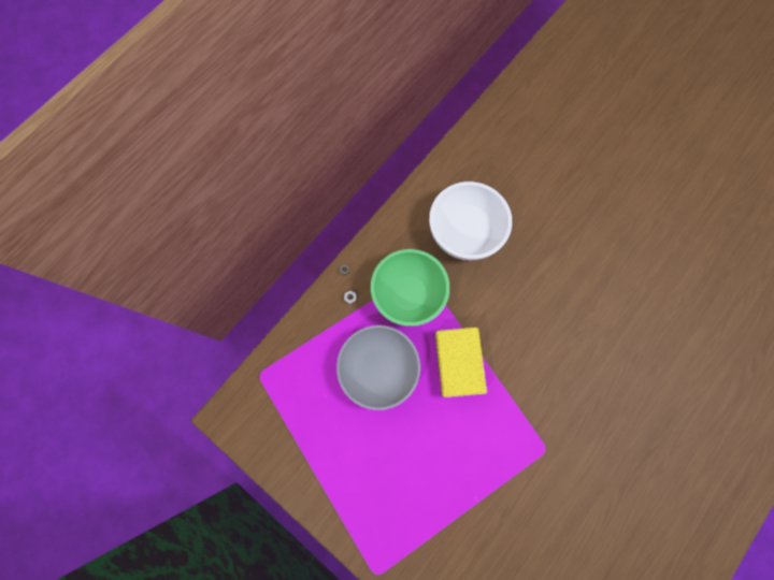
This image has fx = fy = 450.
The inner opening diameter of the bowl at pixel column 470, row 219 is 108 mm.
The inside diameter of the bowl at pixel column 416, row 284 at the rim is 100 mm.
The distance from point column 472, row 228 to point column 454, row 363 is 208 mm.
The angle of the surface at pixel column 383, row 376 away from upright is 90°.
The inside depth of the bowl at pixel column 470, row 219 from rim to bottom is 36 mm.
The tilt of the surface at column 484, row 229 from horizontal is 0°.
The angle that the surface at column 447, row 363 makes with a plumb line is 89°.
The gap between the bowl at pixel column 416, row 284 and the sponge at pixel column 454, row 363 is 18 mm.
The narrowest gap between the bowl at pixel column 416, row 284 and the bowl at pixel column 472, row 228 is 20 mm.
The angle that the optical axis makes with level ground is 76°.
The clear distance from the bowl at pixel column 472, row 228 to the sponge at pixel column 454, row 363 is 96 mm.
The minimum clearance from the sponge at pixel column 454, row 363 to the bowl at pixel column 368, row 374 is 28 mm.
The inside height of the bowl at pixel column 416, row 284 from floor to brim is 38 mm.
